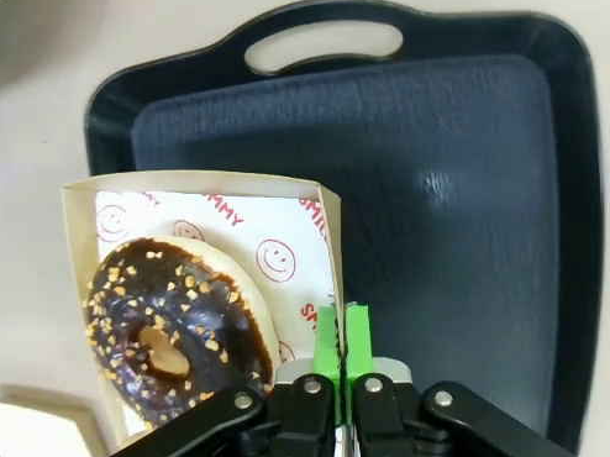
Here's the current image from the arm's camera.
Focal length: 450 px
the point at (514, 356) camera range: 25.4 centimetres
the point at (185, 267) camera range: 15.8 centimetres
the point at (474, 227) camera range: 24.1 centimetres
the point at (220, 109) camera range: 24.8 centimetres
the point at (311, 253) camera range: 16.4 centimetres
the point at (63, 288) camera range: 29.5 centimetres
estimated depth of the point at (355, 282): 25.6 centimetres
